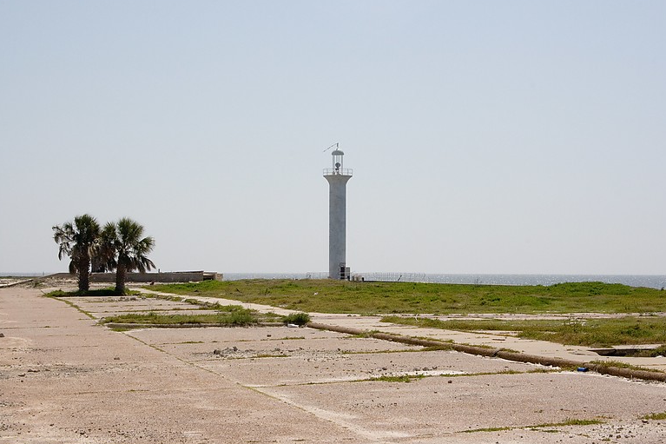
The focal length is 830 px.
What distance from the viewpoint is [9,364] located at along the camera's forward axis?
49.1ft

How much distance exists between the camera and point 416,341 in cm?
1902

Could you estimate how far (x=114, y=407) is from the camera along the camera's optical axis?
33.4 ft

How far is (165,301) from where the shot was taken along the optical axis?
151 ft

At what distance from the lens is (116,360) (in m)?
15.6

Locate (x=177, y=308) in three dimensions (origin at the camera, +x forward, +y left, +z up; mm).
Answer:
(36773, 6861, -3796)

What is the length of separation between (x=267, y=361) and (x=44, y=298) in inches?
1557

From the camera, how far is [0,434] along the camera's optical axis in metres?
8.58

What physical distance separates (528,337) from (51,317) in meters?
18.3

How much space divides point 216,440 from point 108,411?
2.28m

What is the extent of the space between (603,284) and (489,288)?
760 cm

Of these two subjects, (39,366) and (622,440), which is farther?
(39,366)

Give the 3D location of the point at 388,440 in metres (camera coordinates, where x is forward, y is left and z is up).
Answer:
(8.17, -0.54, -2.14)

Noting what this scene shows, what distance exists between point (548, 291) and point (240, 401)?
4408cm

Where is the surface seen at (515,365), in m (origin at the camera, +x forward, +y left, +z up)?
(14.71, -3.21, -2.53)

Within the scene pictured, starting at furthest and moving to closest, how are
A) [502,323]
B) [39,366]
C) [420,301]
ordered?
[420,301], [502,323], [39,366]

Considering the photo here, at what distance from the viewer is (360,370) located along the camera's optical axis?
14091 millimetres

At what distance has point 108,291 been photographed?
183 ft

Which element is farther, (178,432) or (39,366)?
(39,366)

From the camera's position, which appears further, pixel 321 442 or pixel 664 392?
pixel 664 392

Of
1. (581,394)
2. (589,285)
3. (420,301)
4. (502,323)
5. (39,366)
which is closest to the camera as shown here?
(581,394)

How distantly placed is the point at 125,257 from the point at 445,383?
46382mm

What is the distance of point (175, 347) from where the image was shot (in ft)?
60.0
